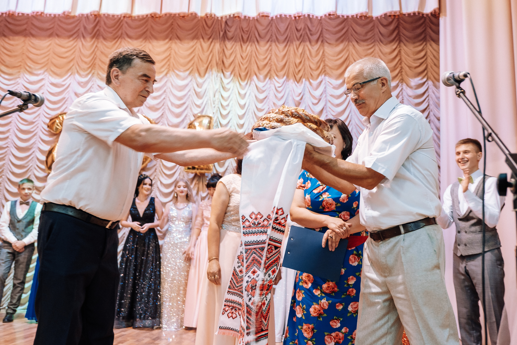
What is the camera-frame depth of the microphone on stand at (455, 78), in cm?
147.2
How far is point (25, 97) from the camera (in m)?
1.498
